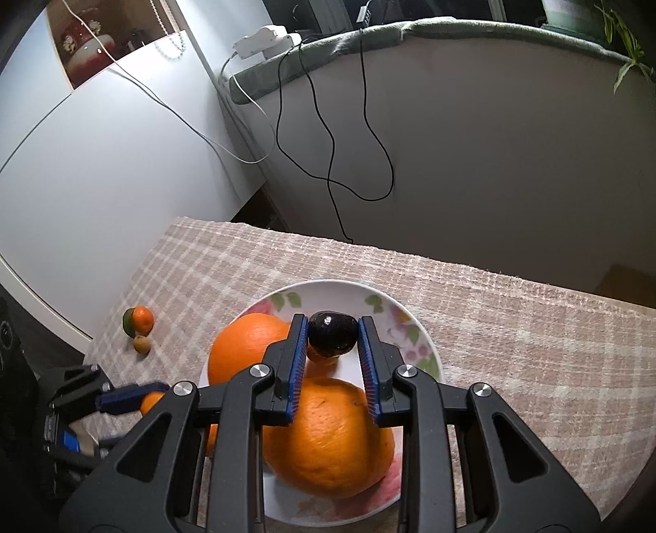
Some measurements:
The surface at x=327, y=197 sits 0.62 meters from the camera.
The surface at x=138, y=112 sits 0.35 meters from the camera.
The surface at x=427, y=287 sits 0.20 meters from the camera.
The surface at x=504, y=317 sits 0.16 meters from the camera.
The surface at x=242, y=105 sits 0.50 meters from the camera.
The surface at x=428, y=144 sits 0.39 meters from the camera.
